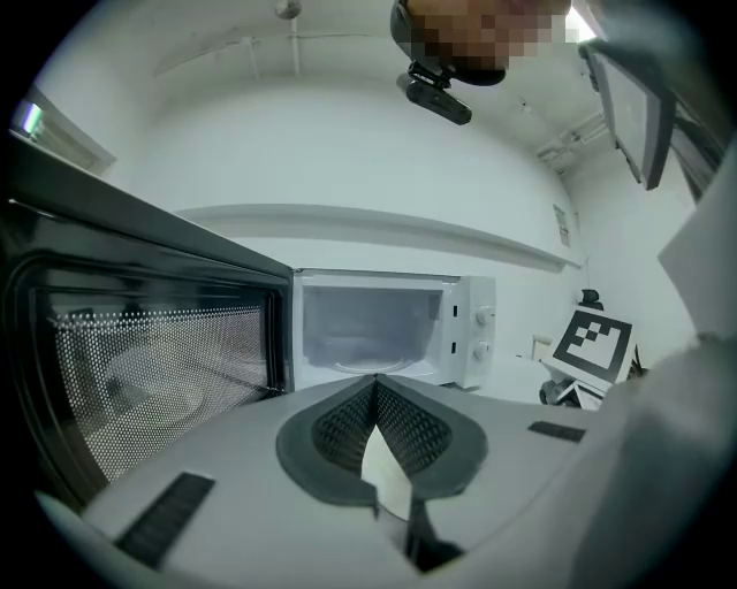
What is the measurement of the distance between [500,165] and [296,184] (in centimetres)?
185.1

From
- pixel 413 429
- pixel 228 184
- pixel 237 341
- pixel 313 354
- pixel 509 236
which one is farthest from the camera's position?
pixel 509 236

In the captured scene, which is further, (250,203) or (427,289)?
(250,203)

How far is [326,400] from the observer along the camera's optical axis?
0.072 m

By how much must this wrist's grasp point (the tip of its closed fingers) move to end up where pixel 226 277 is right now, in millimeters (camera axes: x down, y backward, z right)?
(-66, -15, -132)

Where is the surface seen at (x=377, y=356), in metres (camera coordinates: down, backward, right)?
(0.168, -0.441, 0.018)

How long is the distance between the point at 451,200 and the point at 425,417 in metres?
1.350

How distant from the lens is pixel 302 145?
88.9 cm

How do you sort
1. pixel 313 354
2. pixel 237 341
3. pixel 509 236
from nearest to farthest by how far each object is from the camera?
1. pixel 237 341
2. pixel 313 354
3. pixel 509 236

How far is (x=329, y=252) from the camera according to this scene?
1046 mm

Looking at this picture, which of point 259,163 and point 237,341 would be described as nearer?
point 237,341

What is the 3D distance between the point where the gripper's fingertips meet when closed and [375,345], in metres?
0.449

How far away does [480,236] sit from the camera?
1189mm

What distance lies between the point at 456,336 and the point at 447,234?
107.6 cm

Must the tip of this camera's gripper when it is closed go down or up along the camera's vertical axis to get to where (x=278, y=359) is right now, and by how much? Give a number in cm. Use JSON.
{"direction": "down", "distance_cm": 4.9}

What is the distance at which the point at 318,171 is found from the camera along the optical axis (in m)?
0.907

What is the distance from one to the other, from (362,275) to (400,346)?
1.024 feet

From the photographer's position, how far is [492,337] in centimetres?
32.2

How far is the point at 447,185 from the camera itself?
42.31 inches

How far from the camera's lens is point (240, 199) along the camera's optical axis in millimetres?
819

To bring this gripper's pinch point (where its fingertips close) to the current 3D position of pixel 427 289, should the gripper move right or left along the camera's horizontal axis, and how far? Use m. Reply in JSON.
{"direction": "right", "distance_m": 0.107}

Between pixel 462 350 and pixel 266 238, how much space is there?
115.3 cm

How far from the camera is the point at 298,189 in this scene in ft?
2.907

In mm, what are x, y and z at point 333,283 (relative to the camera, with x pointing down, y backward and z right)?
(-16, -304, -65)

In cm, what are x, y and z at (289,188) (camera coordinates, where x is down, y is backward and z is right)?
(-61.3, -87.6, -47.1)

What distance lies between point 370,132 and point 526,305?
2.009 meters
